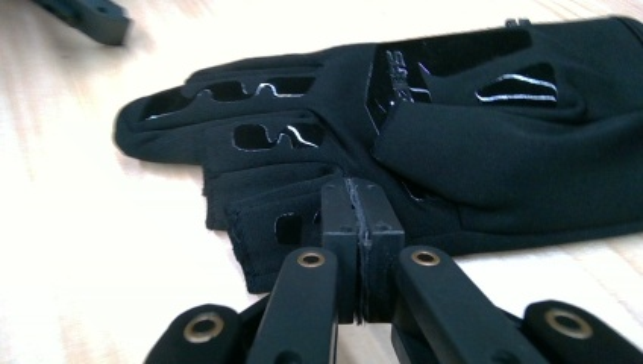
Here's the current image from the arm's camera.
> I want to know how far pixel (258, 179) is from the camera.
10.8 cm
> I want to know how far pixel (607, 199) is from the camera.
10.1 cm
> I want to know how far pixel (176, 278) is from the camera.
11.1 cm
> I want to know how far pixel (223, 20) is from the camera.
17.1 cm
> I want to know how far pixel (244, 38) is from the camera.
16.4 cm
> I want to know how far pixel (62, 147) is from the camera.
13.8 cm
